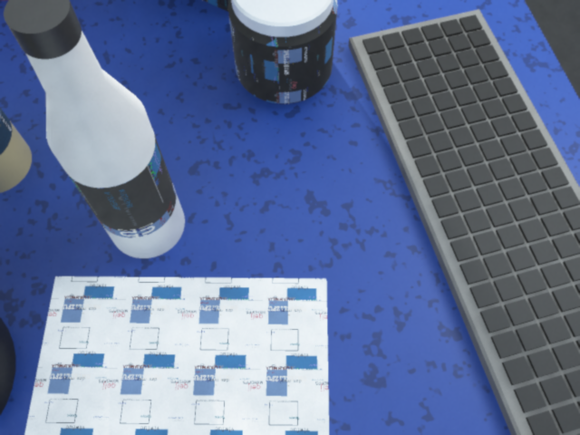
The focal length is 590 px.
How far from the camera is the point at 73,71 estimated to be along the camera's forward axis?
0.966 feet

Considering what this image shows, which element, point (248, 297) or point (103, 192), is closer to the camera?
point (103, 192)

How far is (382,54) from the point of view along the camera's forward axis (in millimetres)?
535

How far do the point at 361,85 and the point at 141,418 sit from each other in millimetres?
334

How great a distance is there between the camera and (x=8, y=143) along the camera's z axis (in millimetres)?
467

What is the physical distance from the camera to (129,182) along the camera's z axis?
36.8 cm

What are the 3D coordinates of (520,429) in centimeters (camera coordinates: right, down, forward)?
(15.4, 14.1, 39.8)

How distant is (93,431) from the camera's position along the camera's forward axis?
411mm

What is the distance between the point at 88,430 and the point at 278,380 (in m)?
0.136

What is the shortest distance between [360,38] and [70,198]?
293 mm

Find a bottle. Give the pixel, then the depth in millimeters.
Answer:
[99,131], 328 millimeters

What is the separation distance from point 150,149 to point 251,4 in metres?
0.157

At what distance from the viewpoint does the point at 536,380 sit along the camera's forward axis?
0.411m

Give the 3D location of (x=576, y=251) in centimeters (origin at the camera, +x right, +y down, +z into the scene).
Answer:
(21.7, 2.6, 45.0)

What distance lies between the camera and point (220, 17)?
0.578m

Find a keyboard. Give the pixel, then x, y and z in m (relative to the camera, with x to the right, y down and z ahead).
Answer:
(488,206), at (0.157, -0.009, 0.471)

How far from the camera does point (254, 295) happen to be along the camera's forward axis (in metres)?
0.454

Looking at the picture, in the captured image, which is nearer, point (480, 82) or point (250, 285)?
point (250, 285)

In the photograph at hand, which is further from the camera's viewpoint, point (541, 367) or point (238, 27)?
point (238, 27)
